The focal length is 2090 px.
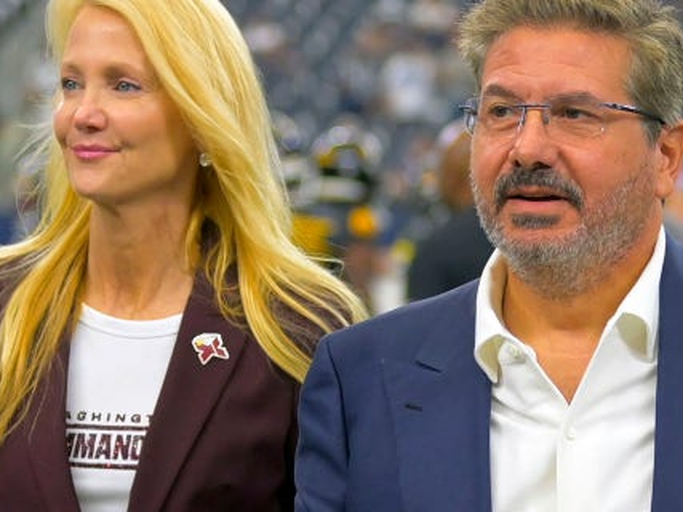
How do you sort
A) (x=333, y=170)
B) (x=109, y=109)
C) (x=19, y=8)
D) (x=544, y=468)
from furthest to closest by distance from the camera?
(x=19, y=8) > (x=333, y=170) > (x=109, y=109) > (x=544, y=468)

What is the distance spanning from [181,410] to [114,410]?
16 cm

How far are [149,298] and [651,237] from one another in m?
1.32

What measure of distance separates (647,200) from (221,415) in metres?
1.14

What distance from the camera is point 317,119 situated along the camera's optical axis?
24.9 m

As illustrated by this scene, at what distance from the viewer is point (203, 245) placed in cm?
448

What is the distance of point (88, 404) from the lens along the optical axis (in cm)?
427

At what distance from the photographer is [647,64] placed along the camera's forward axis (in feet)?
11.1

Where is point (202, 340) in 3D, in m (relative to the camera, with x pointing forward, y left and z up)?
(4.26, 0.28, -0.17)

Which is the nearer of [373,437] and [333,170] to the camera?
[373,437]

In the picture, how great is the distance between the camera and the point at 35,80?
20.9 metres

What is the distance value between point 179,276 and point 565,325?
123 centimetres

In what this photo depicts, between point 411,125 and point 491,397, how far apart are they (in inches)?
856

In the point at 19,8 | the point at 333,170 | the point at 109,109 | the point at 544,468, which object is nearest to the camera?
the point at 544,468

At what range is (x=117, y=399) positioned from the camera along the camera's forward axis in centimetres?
425

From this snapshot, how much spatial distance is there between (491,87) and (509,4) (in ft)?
0.52

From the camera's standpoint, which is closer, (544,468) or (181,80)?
(544,468)

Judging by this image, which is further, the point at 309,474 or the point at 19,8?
the point at 19,8

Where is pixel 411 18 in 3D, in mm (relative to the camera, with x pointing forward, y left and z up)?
(27360, -921, 3110)

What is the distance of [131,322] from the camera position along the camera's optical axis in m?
4.34

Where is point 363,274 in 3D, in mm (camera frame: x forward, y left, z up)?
(8461, -91, -74)

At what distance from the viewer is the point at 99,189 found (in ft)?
13.8

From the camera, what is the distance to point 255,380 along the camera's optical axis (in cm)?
423
